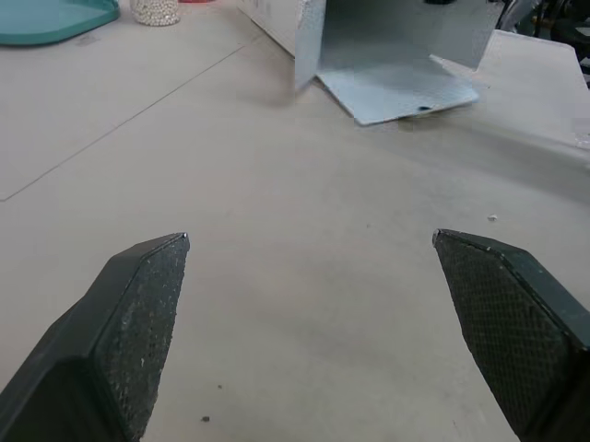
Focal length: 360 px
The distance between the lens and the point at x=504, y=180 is 275 mm.
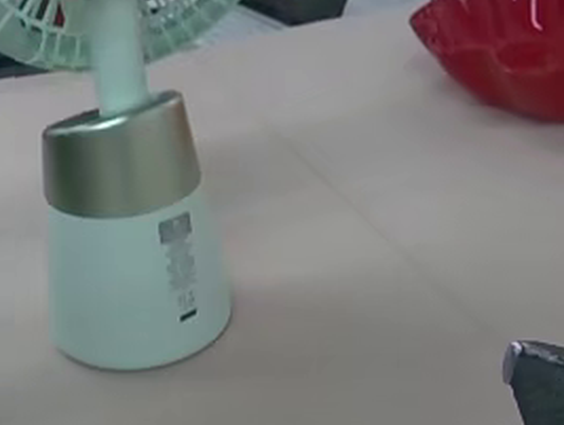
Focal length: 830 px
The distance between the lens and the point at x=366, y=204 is 452 mm.
